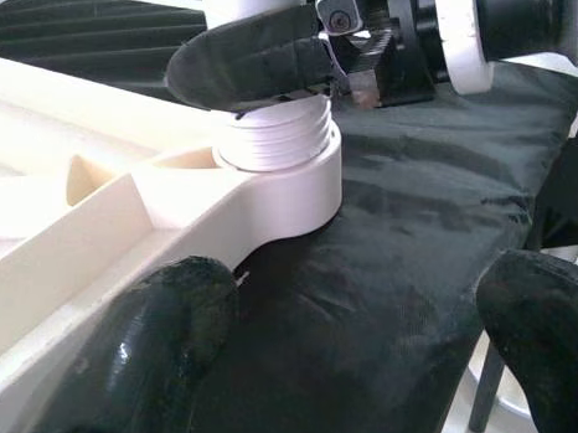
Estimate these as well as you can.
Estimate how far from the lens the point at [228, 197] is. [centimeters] roughly 20.3 cm
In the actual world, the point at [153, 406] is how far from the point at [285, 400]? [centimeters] roughly 10.9 cm
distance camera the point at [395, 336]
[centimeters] roughly 18.0 cm
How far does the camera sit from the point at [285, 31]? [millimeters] roughly 159 mm
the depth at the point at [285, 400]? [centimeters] roughly 16.5 cm
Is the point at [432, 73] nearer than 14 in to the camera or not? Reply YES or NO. YES
